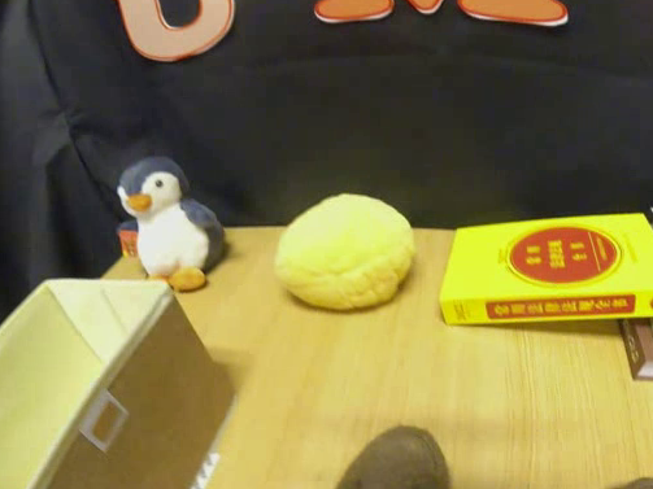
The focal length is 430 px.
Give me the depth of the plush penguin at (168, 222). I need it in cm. 58.6
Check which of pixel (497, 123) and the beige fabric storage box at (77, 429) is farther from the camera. pixel (497, 123)
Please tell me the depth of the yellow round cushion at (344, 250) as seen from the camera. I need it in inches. 18.3
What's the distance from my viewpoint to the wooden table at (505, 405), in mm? 348
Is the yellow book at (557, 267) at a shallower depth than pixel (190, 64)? yes
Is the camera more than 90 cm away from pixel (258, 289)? no
